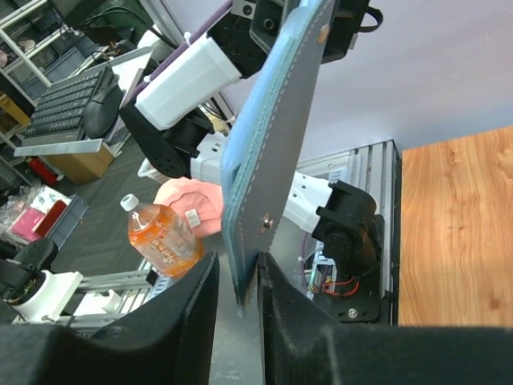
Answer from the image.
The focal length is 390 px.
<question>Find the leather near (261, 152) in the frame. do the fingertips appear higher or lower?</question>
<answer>Lower.</answer>
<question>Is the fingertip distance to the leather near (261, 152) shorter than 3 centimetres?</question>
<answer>No.</answer>
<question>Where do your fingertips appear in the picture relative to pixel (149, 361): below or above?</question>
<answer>Above.</answer>
